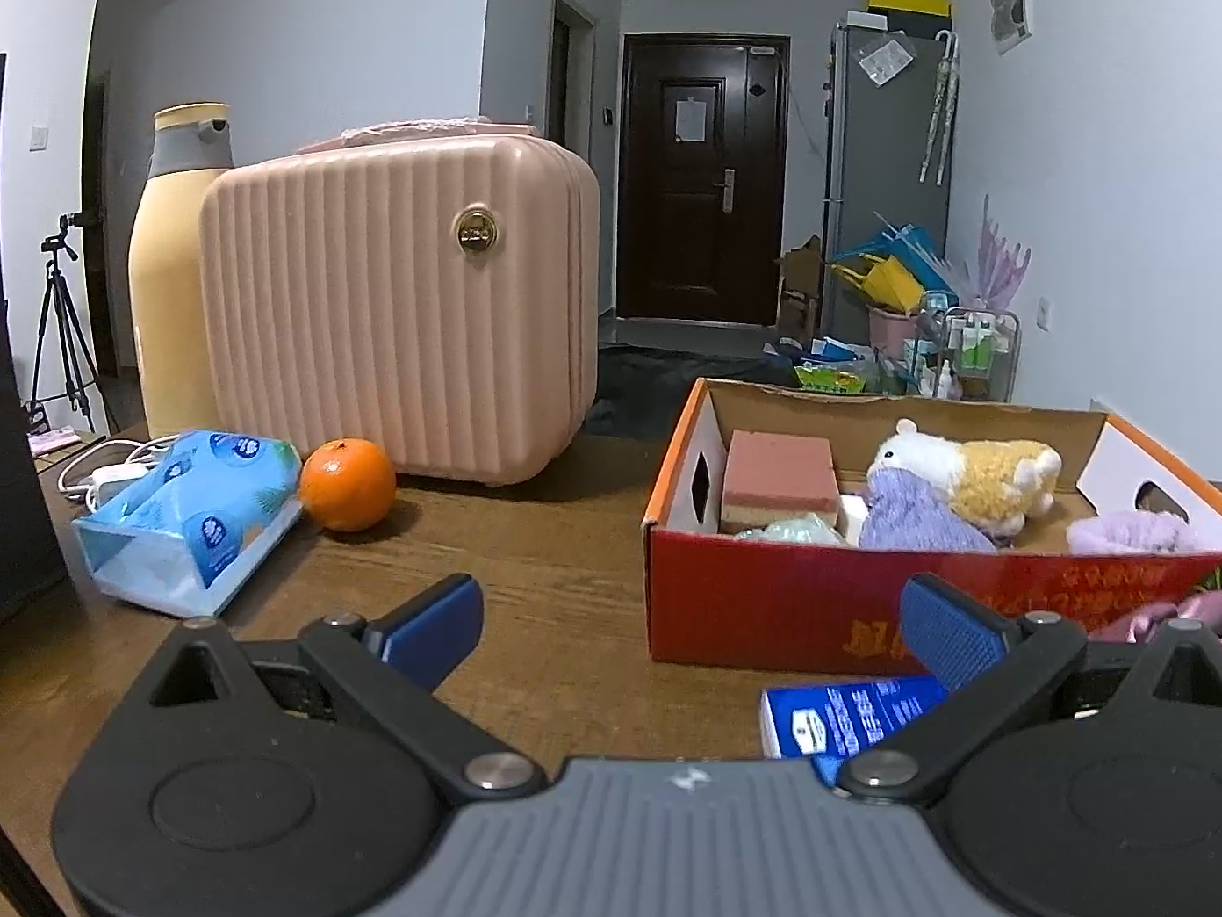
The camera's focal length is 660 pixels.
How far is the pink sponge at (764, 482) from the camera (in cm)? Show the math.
True size ≈ 7.1 cm
Edges: (724, 480), (838, 487)
Size in pixels = sqrt((838 - 724)^2 + (487 - 480)^2) = 114 px
Distance from the camera = focal length * true size / size in pixels = 660 * 7.1 / 114 = 41.1 cm
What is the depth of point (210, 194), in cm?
37.2
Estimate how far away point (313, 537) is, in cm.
36.2
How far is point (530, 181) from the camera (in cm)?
36.3
